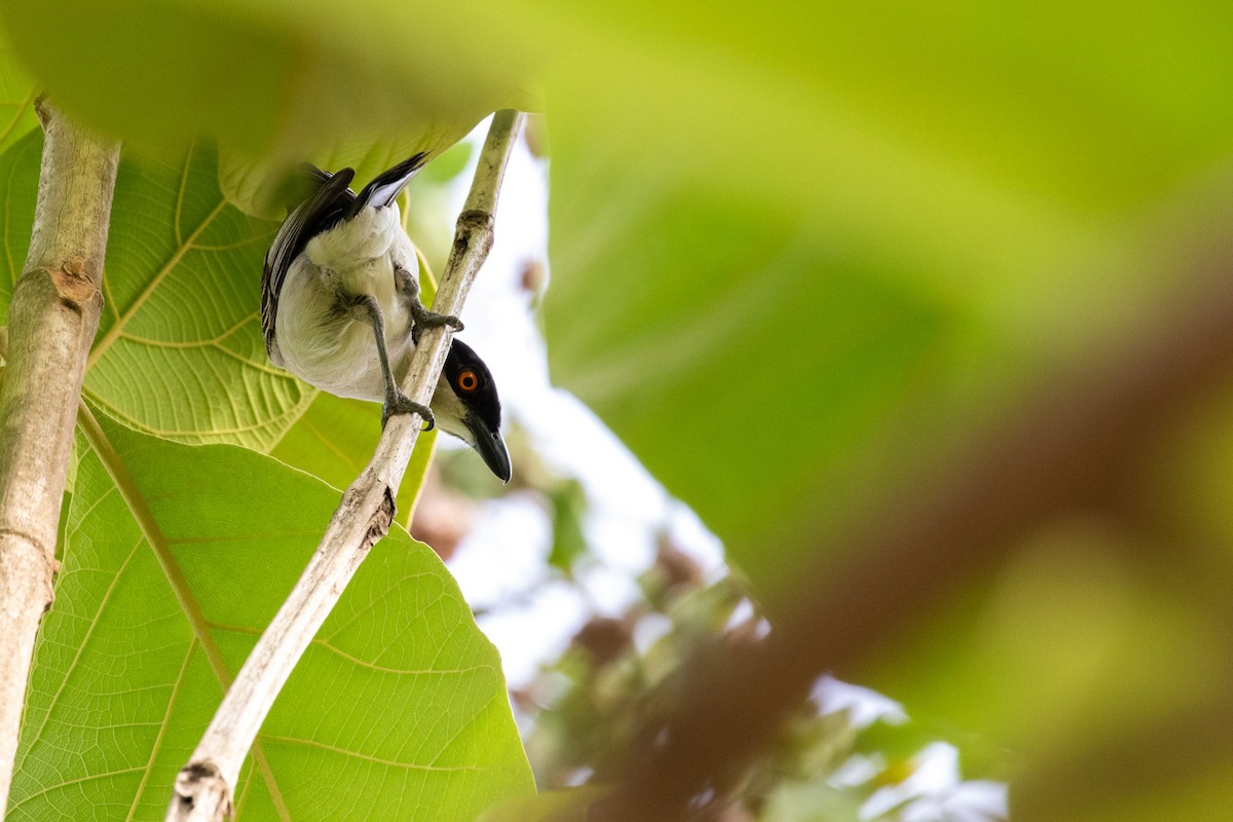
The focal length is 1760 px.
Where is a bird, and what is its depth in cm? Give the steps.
Position in the image: (368, 309)
Endpoints: (303, 166), (500, 480)
Size in the image = √((500 - 303)² + (480 - 166)²) = 371 px
Physical size ≈ 13.5 cm
Distance = focal length × physical size / size in the image = 1760 × 13.5 / 371 = 64.0 cm
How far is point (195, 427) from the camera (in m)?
0.483
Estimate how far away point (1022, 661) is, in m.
0.257
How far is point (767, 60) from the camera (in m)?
0.245
